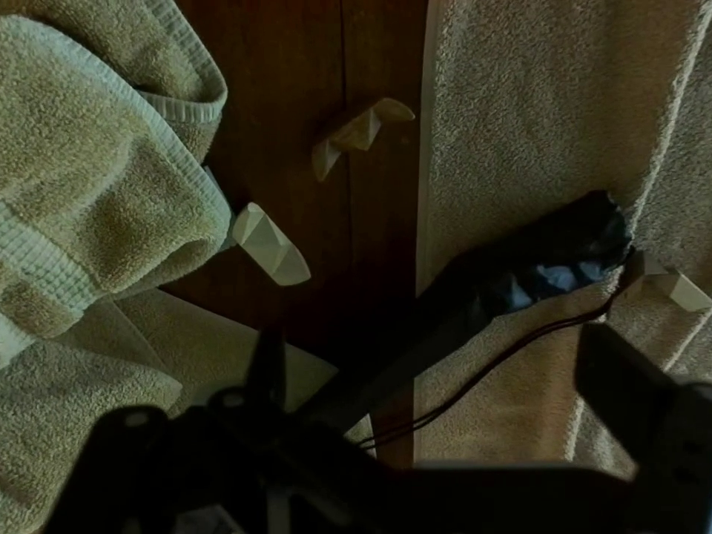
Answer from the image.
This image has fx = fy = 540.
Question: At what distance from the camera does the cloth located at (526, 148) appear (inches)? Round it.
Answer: Around 16 inches.

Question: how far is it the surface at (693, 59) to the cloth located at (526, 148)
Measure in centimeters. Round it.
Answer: The distance is about 12 centimeters.

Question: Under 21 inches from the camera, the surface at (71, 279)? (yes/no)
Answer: yes

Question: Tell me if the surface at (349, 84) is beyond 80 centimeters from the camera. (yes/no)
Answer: no

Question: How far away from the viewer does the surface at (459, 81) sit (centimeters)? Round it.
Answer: Roughly 37 centimeters from the viewpoint.

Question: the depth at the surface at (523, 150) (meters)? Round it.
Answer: About 0.41 meters.

